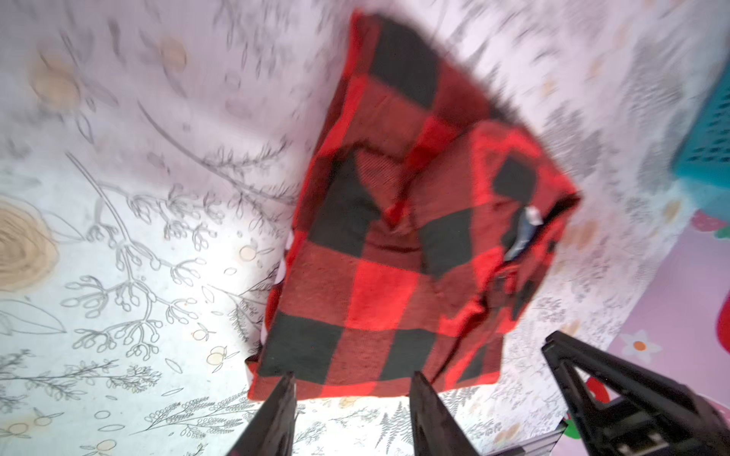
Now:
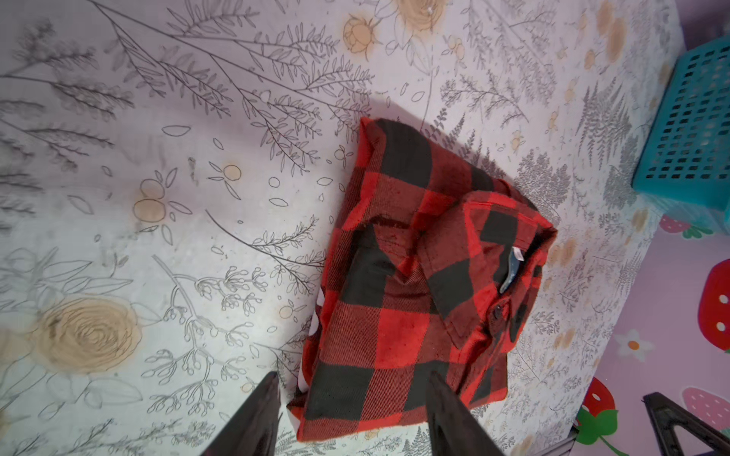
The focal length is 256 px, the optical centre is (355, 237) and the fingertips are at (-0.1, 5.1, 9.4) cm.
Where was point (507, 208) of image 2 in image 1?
[527, 155]
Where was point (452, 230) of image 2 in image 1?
[455, 168]
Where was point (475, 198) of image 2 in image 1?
[489, 131]
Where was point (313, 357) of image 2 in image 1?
[275, 307]
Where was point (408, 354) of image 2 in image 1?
[388, 317]
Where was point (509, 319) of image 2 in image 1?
[512, 293]
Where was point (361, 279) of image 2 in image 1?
[337, 219]
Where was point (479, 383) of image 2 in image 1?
[470, 361]
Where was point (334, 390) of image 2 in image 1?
[294, 346]
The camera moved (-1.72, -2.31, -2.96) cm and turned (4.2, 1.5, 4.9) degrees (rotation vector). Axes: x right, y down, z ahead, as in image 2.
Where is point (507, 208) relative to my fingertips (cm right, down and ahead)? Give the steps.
Match in image 1: (527, 155)
Lens distortion: small
Corrected for the turn = (527, 155) rotated by (-4.2, -1.5, -4.9) degrees = (507, 163)
Parallax in y = 163 - 208 = -45 px
Pixels from centre = 163 - 237 = -74 px
Depth = (focal length × move down - pixels from centre × move ahead) / parallax = (256 × (-2.31) - (-74) × (-2.96)) / (-45) = (-591.36 - 219.04) / (-45) = -810.4 / (-45) = 18.0 cm
Right of the camera = (x - centre x) × depth / focal length = (507 - 355) × 18.0 / 256 = 10.7 cm
Down from the camera = (y - centre y) × depth / focal length = (208 - 237) × 18.0 / 256 = -2.0 cm
Offset = (right, down, depth) - fingertips = (10.7, -2.0, 18.0) - (-0.1, 5.1, 9.4) = (10.8, -7.1, 8.6) cm
Is that point where the fingertips would close? no
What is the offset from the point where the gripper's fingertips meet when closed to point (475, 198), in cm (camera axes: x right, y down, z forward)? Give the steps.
Match in image 1: (489, 131)
Lens distortion: small
Corrected for the turn = (489, 131) rotated by (-4.2, -1.5, -4.9) degrees = (469, 143)
Parallax in y = 143 - 198 = -55 px
Pixels from centre = 143 - 237 = -94 px
Depth = (focal length × move down - pixels from centre × move ahead) / parallax = (256 × (-2.31) - (-94) × (-2.96)) / (-55) = (-591.36 - 278.24) / (-55) = -869.6 / (-55) = 15.8 cm
Right of the camera = (x - centre x) × depth / focal length = (475 - 355) × 15.8 / 256 = 7.4 cm
Down from the camera = (y - centre y) × depth / focal length = (198 - 237) × 15.8 / 256 = -2.4 cm
Offset = (right, down, depth) - fingertips = (7.4, -2.4, 15.8) - (-0.1, 5.1, 9.4) = (7.5, -7.5, 6.4) cm
Is that point where the fingertips would close? no
